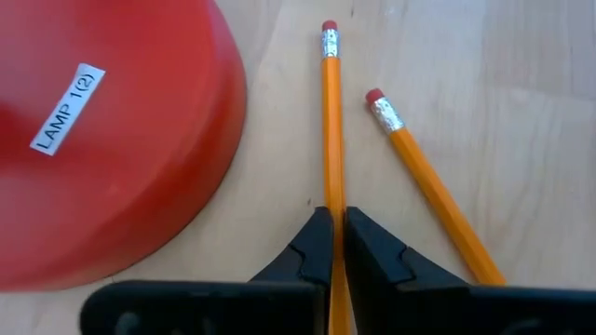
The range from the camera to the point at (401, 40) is 13 centimetres.
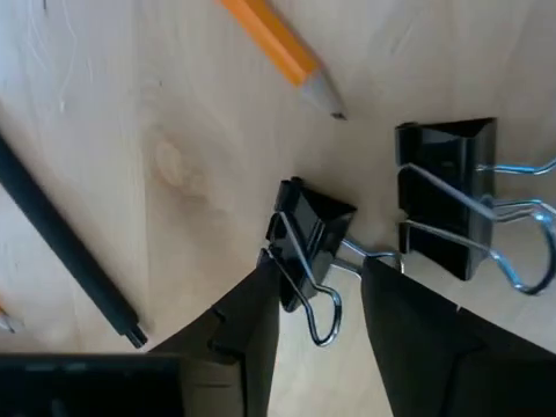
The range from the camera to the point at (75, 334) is 19 centimetres.
